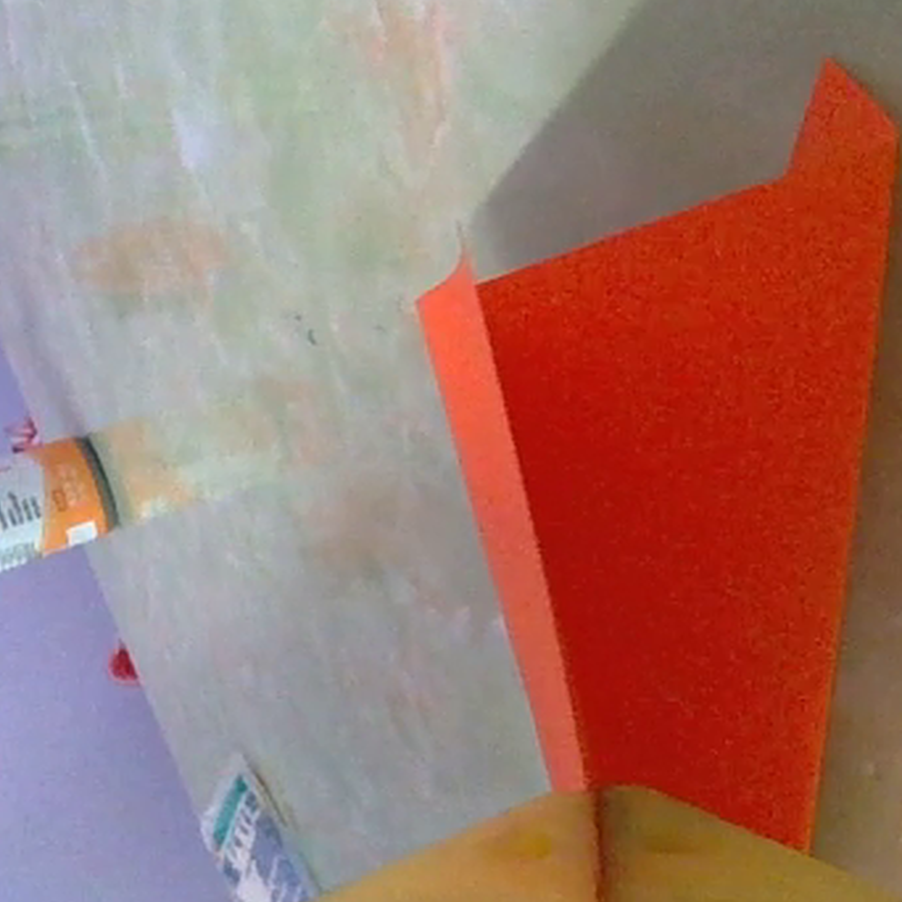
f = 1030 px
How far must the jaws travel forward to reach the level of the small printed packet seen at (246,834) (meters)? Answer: 0.264m
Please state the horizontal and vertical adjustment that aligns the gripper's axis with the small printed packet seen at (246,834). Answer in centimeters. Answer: left by 14.8cm / down by 27.2cm
